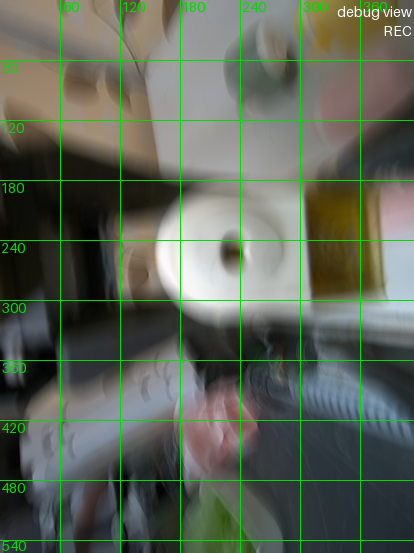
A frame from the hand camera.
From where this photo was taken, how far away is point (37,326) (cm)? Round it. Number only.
8
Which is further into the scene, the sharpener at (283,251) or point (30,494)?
point (30,494)
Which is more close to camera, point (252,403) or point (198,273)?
point (198,273)
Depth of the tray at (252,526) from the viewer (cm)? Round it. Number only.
45
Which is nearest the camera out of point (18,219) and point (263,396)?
point (18,219)
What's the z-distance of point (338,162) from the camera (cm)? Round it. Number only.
8
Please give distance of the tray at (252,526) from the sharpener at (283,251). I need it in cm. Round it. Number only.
57
